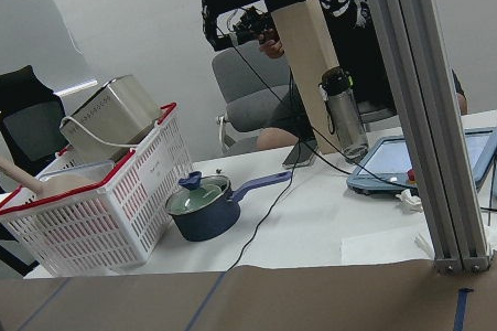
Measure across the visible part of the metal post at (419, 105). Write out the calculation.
Physical size ≈ 6.1 cm
Edges: (398, 111), (455, 96)
Apparent size = √((455 - 398)² + (111 - 96)²) = 59 px
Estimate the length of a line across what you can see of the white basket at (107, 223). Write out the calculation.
Physical size ≈ 49.0 cm
Edges: (31, 253), (190, 163)
Apparent size = √((190 - 31)² + (253 - 163)²) = 183 px
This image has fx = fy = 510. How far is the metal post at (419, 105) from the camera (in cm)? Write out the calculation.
Depth = focal length × physical size / apparent size = 510 × 6.1 / 59 = 52.7 cm
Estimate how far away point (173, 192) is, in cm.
137.3
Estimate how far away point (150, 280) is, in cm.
94.2
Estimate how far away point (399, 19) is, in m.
0.507
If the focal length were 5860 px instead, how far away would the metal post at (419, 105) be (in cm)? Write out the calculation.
Depth = focal length × physical size / apparent size = 5860 × 6.1 / 59 = 605.9 cm
